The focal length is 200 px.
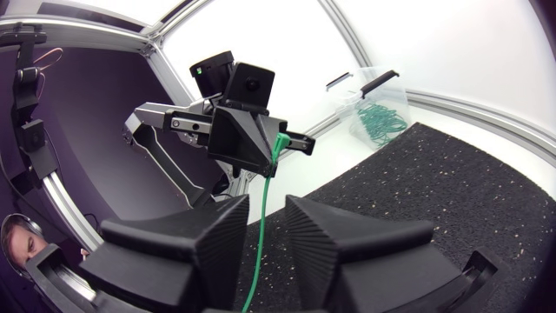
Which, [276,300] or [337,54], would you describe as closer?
[276,300]

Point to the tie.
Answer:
(261, 235)

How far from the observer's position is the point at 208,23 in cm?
68.4

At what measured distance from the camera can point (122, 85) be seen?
1741 mm

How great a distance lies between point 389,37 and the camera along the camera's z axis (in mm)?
485

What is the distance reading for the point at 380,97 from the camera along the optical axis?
16.83 inches

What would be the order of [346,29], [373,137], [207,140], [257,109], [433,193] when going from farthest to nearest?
[346,29] → [373,137] → [433,193] → [257,109] → [207,140]

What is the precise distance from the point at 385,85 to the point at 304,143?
33.5cm

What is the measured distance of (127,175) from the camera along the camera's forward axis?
1375mm

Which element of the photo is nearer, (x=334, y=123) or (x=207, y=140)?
(x=207, y=140)

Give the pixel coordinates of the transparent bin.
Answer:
(375, 106)

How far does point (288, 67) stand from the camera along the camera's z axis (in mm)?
753

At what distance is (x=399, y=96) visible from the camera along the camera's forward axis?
1.354 feet

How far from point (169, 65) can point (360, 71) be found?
758 millimetres

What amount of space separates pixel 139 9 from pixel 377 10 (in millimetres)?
812

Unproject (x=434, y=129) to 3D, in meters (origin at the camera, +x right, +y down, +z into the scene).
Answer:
(0.397, -0.040, 0.352)

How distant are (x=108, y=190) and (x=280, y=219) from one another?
56.64 inches

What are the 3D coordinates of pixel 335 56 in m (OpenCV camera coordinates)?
(0.276, -0.379, 0.734)

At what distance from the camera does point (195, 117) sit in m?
0.18
